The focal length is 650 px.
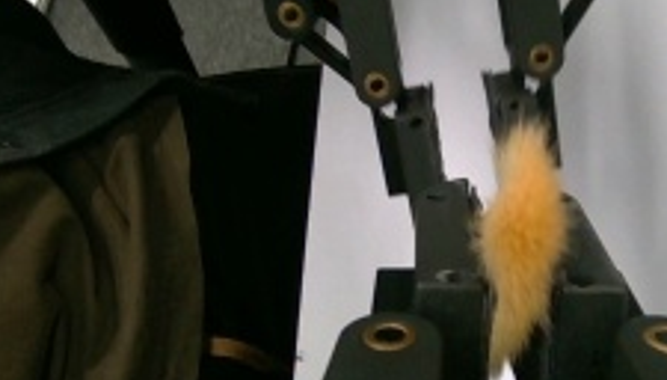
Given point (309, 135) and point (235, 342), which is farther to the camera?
point (309, 135)

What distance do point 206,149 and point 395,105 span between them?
0.290 metres

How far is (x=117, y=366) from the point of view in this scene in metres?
0.328

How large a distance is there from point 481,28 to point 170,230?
206 millimetres

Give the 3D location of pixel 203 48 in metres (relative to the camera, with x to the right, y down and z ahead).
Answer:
(-0.222, -0.246, 1.166)

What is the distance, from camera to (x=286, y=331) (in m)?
0.376

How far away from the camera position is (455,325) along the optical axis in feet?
0.266

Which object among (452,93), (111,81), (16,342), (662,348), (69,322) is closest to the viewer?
(662,348)

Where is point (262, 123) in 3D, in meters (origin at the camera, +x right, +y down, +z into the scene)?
(-0.047, -0.046, 0.451)

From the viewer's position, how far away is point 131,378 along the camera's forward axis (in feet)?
1.078

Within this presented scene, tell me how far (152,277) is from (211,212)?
58 millimetres

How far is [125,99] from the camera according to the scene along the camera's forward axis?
39.6 centimetres

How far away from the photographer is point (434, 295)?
0.266 ft

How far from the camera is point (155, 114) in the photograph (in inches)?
16.38

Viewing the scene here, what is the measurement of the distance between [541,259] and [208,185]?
340 millimetres

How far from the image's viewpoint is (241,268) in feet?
1.264

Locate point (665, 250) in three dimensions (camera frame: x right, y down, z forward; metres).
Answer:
(0.124, 0.023, 0.226)

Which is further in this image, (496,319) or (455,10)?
(455,10)

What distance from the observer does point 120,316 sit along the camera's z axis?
0.341 meters

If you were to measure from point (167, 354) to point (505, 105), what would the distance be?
0.871 feet

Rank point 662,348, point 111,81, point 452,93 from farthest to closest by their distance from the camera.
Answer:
1. point 111,81
2. point 452,93
3. point 662,348

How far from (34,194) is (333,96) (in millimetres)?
165

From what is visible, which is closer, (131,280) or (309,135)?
(131,280)
